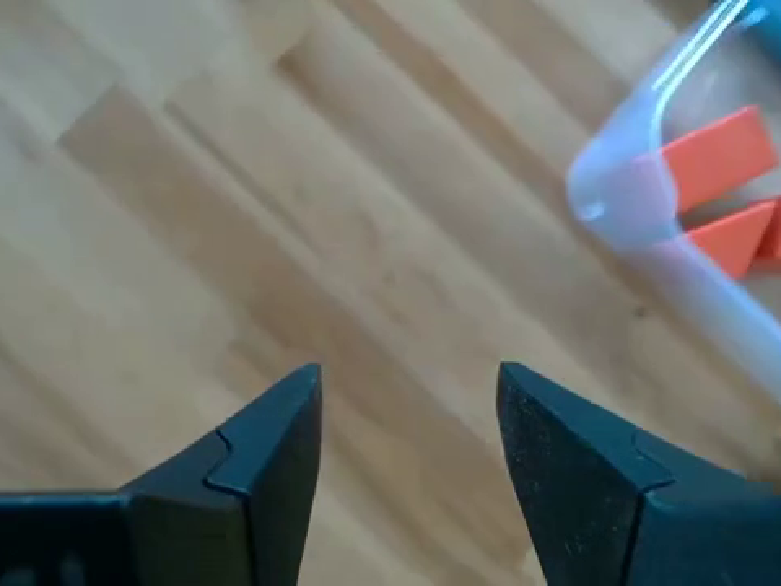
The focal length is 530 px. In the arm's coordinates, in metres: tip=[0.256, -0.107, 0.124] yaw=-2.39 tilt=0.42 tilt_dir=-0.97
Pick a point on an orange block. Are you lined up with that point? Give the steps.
Orange block: at (723, 155)
Going straight down, the gripper lands at: (370, 350)
Gap right in the image ≈ 0.154 m
Gap up in the image ≈ 0.086 m
Image right, in the arm's axes = (cos(yaw), sin(yaw)) = (cos(-2.39), sin(-2.39)) = (-0.731, -0.683)
Image up, in the arm's axes = (-sin(yaw), cos(yaw)) = (0.683, -0.731)
Move = gap right * image right + gap up * image up = 0.154 * (-0.731, -0.683) + 0.086 * (0.683, -0.731) = (-0.054, -0.168) m
Target = tip + move = (0.256, -0.107) + (-0.054, -0.168) = (0.202, -0.275) m
Length of the move = sqrt((-0.054)^2 + (-0.168)^2) = 0.176 m
Lined up (within 0.02 m)? 0.176 >= 0.02, so no
